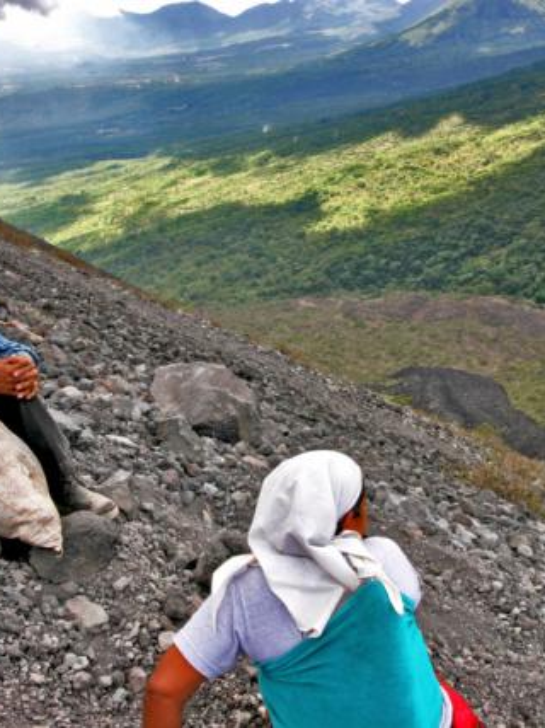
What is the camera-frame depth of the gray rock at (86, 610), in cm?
424.2
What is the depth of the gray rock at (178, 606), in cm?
457.8
